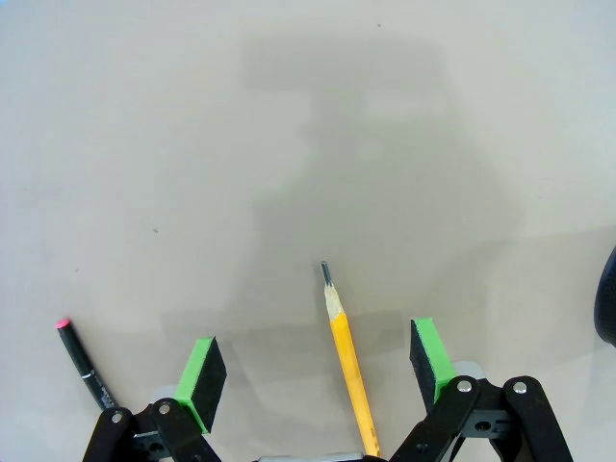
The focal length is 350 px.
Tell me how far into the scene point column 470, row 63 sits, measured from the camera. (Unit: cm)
11.8 centimeters
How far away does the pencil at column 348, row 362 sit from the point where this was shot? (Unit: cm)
15.4 centimeters
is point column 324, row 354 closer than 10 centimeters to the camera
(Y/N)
N
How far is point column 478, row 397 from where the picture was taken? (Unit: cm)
9.0 centimeters
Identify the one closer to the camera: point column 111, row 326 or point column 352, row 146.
Point column 352, row 146
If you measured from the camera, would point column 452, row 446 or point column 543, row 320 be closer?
Point column 452, row 446
